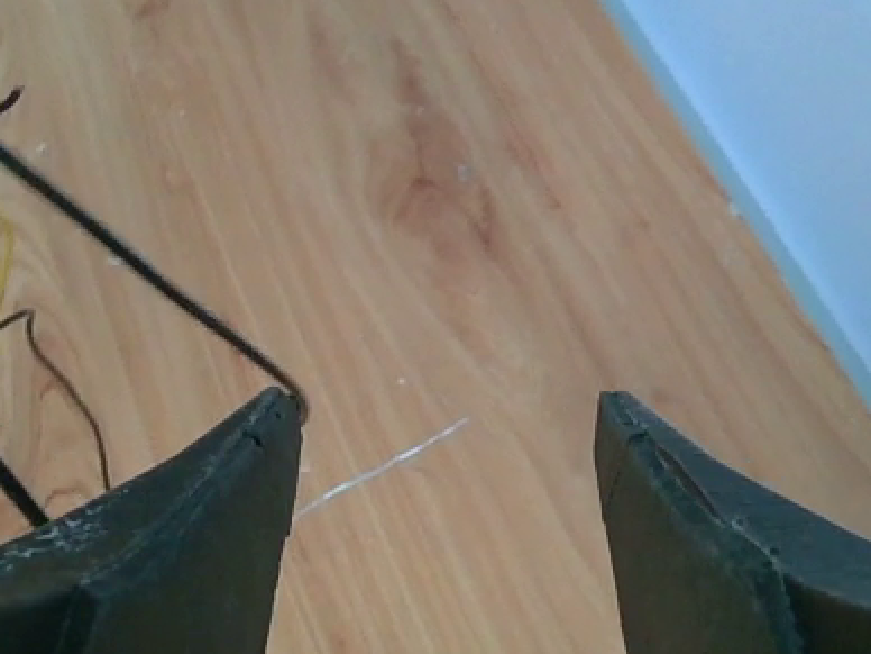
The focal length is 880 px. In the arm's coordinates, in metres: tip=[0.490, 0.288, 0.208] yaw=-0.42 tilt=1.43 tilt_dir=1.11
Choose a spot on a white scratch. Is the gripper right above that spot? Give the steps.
White scratch: at (405, 457)
Where the gripper would land: (296, 625)
Gap right in the picture ~ 0.036 m
Gap up in the picture ~ 0.063 m
Picture right, in the arm's axes = (cos(yaw), sin(yaw)) = (cos(-0.42), sin(-0.42)) = (0.913, -0.408)
Picture up, in the arm's axes = (-sin(yaw), cos(yaw)) = (0.408, 0.913)
Move = gap right * picture right + gap up * picture up = 0.036 * (0.913, -0.408) + 0.063 * (0.408, 0.913) = (0.059, 0.043) m
New position = tip + move = (0.490, 0.288) + (0.059, 0.043) = (0.549, 0.331) m
Distance to move = sqrt(0.059**2 + 0.043**2) = 0.073 m
Lined up (within 0.02 m)? 0.073 >= 0.02, so no
